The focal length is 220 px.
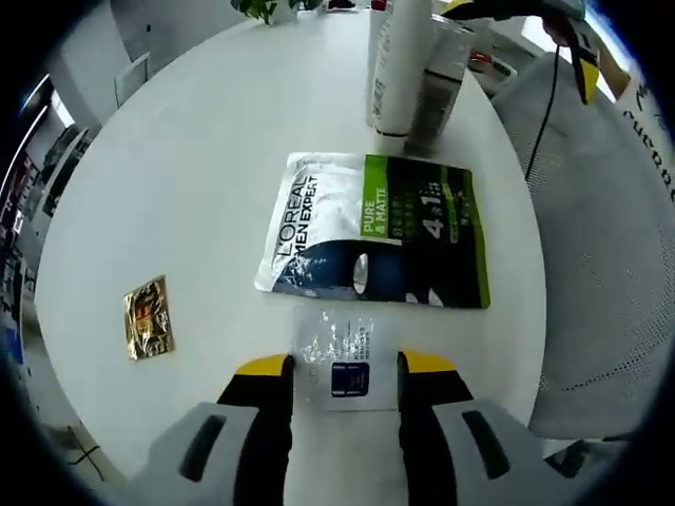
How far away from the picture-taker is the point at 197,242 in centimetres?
14.9

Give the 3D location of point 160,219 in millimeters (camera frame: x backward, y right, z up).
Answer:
(-159, -174, 31)

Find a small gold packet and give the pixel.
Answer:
(148,317)

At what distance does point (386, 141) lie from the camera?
151 millimetres

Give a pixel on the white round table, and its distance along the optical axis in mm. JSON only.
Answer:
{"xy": [190, 179], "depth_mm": 174}

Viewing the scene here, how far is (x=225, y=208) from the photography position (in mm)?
160

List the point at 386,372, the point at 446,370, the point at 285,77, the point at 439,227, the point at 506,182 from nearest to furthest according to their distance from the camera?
the point at 446,370 < the point at 386,372 < the point at 439,227 < the point at 506,182 < the point at 285,77

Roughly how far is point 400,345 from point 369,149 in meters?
0.155

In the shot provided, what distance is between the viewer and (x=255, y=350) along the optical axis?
0.122 metres

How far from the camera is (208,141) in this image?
0.636ft

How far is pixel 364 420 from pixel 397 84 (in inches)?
7.95

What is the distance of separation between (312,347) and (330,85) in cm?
28.6

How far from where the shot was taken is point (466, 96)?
0.749 feet

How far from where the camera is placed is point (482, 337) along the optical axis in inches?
4.78

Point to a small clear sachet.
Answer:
[335,356]

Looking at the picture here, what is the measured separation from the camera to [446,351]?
12.0 cm

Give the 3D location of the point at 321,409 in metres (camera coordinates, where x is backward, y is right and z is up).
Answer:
(-0.109, -0.013, -0.094)

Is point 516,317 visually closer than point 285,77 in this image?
Yes

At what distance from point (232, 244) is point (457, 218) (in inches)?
6.57

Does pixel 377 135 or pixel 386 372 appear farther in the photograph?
pixel 377 135
